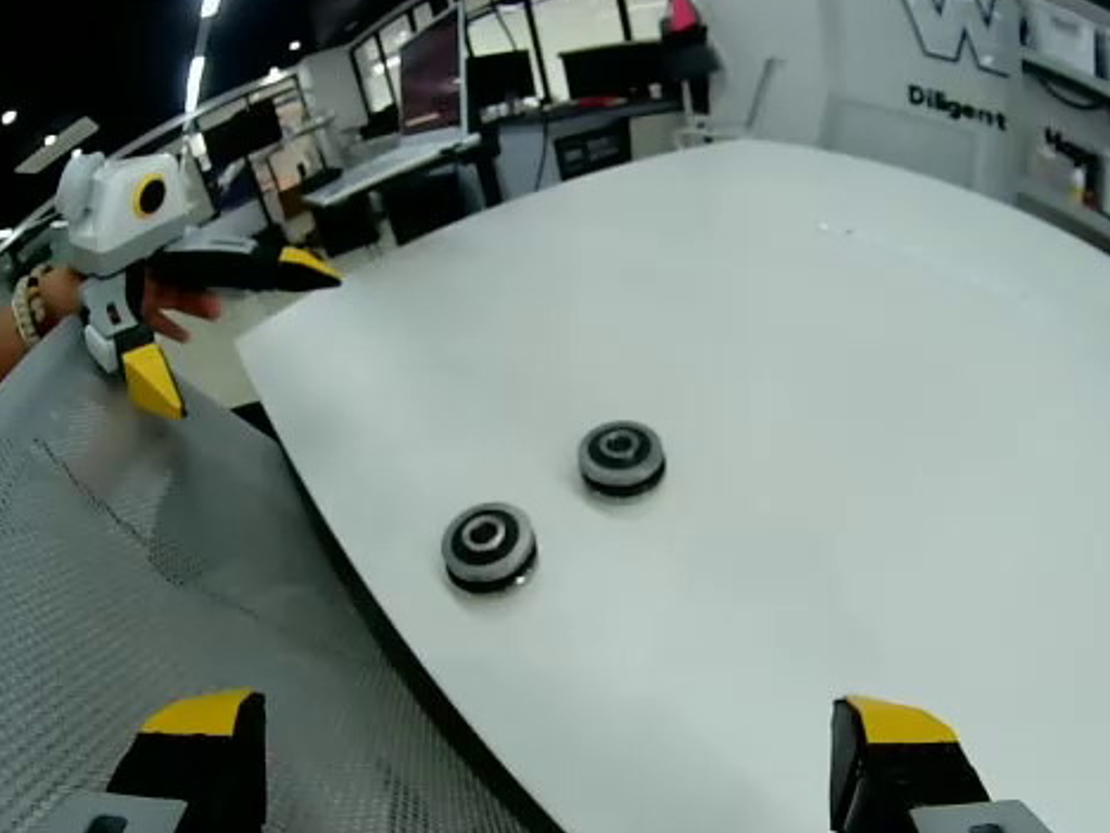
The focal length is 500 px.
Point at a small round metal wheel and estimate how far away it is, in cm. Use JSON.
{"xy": [487, 544], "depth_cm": 21.1}
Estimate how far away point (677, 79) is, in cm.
188.4
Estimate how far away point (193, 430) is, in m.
0.272
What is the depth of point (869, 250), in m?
0.432
